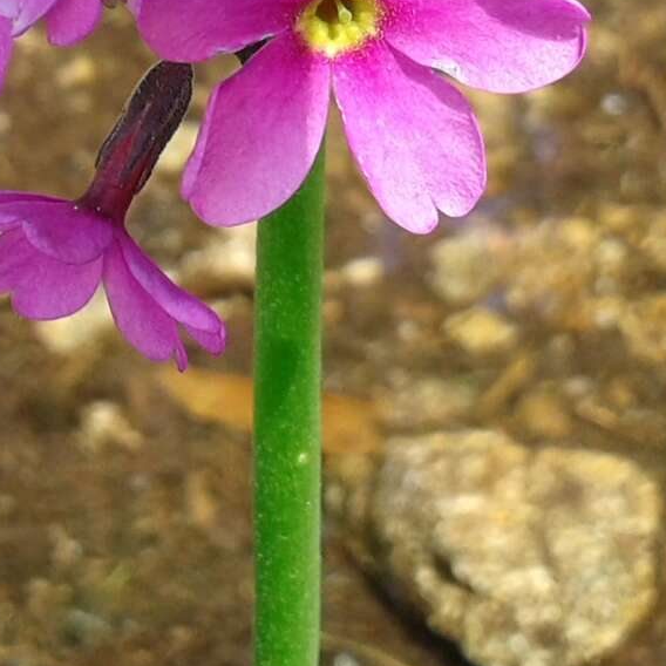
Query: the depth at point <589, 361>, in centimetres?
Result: 43.5 centimetres.
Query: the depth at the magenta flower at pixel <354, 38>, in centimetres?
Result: 20.5 centimetres.
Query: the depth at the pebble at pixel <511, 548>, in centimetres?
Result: 39.0 centimetres.
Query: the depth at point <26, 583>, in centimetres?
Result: 39.9 centimetres.
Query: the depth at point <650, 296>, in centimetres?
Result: 44.7 centimetres.
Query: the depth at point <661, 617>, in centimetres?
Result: 38.6 centimetres.
